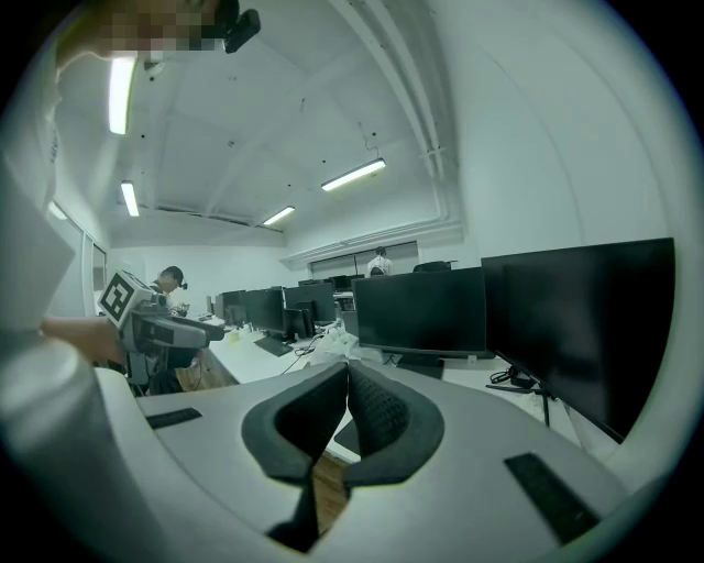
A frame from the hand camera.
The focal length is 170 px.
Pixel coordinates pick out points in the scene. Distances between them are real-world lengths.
Input: How far is the spot at 243,284 to the spot at 337,273? Roughly is fine.
Output: 2.7m
Input: How far is the spot at 317,189 to the spot at 207,320? Roughly is fine.
Output: 3.6m
Input: How far is the spot at 366,228 to the spot at 213,256? Roughly is fine.
Output: 4.0m
Input: Tell me if the spot at 337,273 is farther away than the spot at 488,283.
Output: yes
Input: How far into the scene is the spot at 366,228, counting from the camera? Roughly is fine.
Output: 3.7m
Input: What depth would a depth sensor at the camera report for the spot at 207,320? Roughly is fine.
Output: 2.2m
